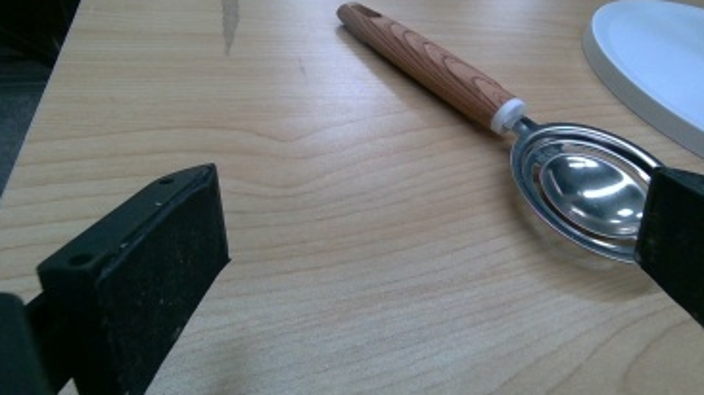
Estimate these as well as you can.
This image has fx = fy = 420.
### Which side edge, left or right, would the wooden handle leave the frame through if it took the shortest horizontal path out?
right

### If this photo were printed on thin paper and viewed from the back against a light, which side would the wooden handle be on, left or right?
left

